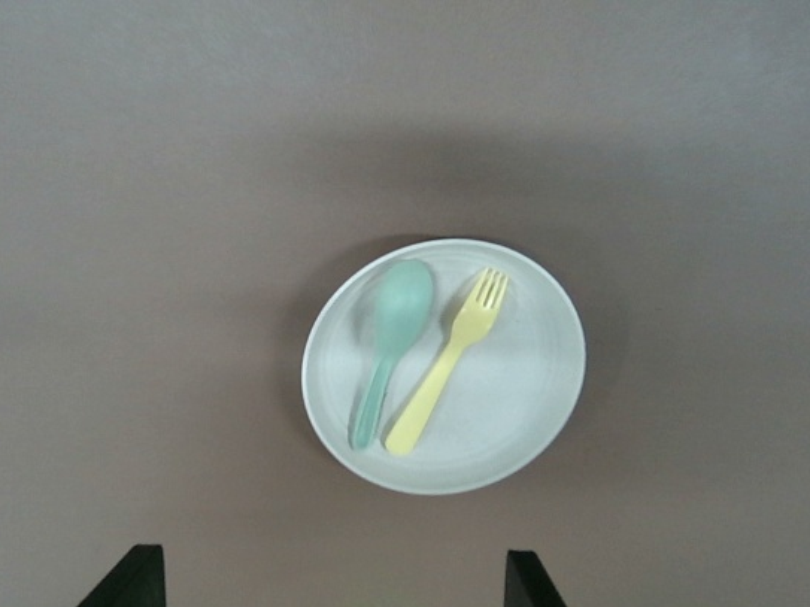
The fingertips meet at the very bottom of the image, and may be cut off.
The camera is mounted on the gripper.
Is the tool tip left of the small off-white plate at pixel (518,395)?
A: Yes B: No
A
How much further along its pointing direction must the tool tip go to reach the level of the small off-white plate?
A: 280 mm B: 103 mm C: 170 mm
A
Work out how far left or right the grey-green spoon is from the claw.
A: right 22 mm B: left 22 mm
A
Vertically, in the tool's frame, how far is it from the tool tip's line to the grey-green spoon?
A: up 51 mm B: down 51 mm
A
